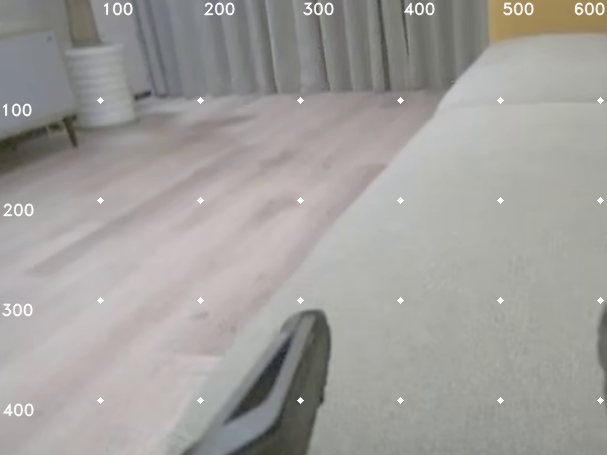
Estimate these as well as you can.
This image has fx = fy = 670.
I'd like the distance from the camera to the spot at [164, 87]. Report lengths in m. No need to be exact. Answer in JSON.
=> {"value_m": 4.1}
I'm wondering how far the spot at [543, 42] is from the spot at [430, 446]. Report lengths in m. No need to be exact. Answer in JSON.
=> {"value_m": 2.0}
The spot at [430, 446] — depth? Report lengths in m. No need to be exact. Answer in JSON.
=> {"value_m": 0.4}
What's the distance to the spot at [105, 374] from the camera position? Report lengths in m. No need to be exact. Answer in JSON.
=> {"value_m": 1.3}
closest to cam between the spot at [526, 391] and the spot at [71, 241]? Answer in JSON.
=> {"value": "spot at [526, 391]"}
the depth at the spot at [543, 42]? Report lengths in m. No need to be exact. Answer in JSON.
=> {"value_m": 2.2}
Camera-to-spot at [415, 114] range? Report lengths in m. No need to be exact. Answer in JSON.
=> {"value_m": 3.0}
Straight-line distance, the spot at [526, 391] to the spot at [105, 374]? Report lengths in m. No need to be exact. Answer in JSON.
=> {"value_m": 1.0}
